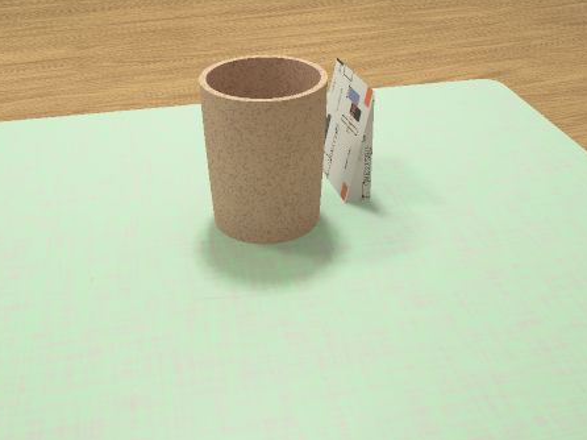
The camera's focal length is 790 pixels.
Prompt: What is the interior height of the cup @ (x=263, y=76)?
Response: approximately 7.6 cm

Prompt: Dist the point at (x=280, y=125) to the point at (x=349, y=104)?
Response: approximately 8.1 cm

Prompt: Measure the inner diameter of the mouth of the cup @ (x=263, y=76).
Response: approximately 5.7 cm

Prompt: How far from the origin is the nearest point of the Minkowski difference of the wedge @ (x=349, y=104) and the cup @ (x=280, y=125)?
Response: approximately 1.6 cm

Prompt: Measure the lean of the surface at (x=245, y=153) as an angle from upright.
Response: approximately 3°

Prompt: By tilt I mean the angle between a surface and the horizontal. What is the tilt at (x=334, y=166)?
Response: approximately 77°

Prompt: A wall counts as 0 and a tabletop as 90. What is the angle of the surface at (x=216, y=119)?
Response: approximately 2°

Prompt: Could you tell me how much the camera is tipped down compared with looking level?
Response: approximately 32°

